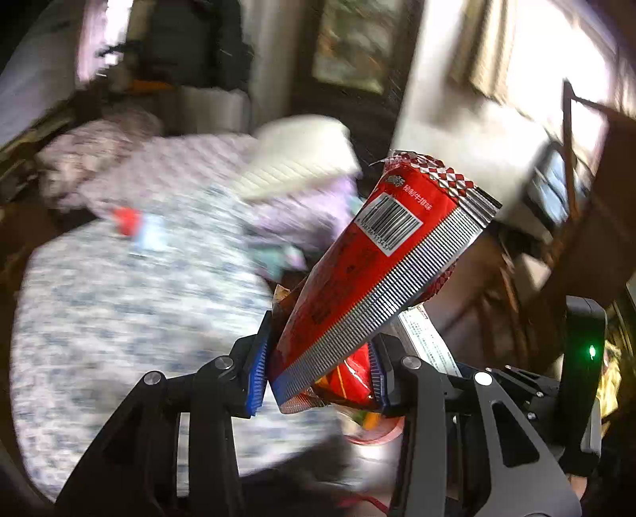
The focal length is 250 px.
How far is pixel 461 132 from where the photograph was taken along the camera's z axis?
115.0 cm

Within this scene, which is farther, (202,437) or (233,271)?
(233,271)

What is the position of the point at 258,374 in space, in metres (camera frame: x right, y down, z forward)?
(-0.021, 0.042, 0.078)

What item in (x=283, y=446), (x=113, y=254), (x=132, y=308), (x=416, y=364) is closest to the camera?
(x=416, y=364)

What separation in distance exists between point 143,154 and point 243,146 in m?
0.635

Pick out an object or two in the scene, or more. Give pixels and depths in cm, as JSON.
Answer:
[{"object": "red-and-silver foil snack bag", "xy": [381, 275], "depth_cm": 6.8}]

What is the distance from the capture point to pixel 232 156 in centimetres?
101.6

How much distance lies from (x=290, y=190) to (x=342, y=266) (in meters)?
0.551

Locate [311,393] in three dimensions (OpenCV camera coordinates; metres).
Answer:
(-0.003, 0.054, 0.084)

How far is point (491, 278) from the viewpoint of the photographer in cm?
60.3

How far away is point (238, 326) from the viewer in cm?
26.4

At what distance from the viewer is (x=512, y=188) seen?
124.2 cm

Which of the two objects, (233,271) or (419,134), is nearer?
(233,271)

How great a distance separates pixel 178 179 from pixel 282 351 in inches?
37.97

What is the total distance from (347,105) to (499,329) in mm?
1127

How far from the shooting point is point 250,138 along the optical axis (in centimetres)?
107.0

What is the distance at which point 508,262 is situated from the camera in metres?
0.553

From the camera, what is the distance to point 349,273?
7.6cm
